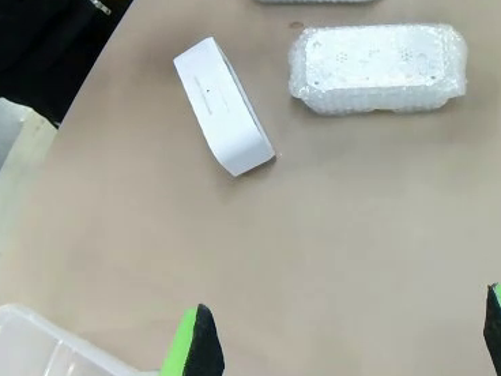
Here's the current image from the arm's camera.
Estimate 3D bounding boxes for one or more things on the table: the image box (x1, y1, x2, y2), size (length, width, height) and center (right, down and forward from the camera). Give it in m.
1. white cardboard box: [174, 37, 275, 176]; [0.133, 0.052, 0.071]; [-0.023, -0.076, 0.497] m
2. bubble-wrapped package: [289, 25, 467, 114]; [0.176, 0.080, 0.052]; [0.128, -0.114, 0.474] m

